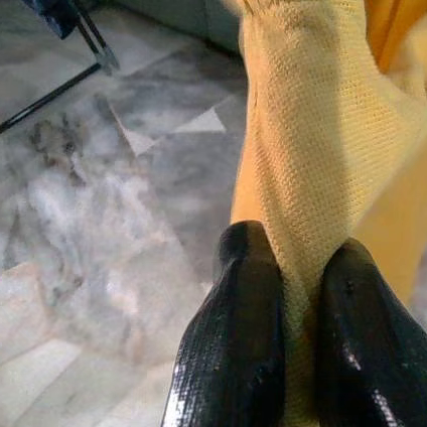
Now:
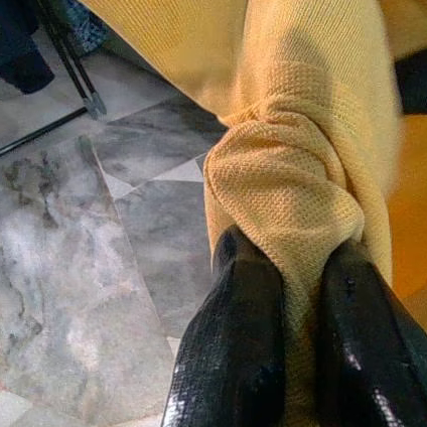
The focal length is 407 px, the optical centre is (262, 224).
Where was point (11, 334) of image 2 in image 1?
[55, 288]
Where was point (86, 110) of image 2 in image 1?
[99, 66]
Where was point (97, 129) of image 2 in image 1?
[112, 85]
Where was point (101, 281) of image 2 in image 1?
[132, 234]
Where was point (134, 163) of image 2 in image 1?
[152, 117]
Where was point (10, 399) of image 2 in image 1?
[62, 345]
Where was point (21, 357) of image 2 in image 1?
[67, 307]
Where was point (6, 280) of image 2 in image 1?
[43, 238]
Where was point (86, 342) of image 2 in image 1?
[124, 292]
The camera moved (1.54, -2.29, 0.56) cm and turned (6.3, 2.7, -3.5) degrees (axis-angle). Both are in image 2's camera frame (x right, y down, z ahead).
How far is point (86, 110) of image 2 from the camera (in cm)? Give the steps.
Same point in image 1: (99, 66)
Lens distortion: small
Corrected for the turn = (99, 66) rotated by (-6.3, -2.7, 3.5) degrees = (91, 103)
Parallax in y = 103 - 110 = -7 px, too small to triangulate
Estimated depth: about 122.2 cm
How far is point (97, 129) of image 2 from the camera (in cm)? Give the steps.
Same point in image 1: (112, 85)
Lens distortion: small
Corrected for the turn = (112, 85) rotated by (-6.3, -2.7, 3.5) degrees = (102, 122)
Parallax in y = 122 - 129 = -7 px, too small to triangulate
Estimated depth: about 121.6 cm
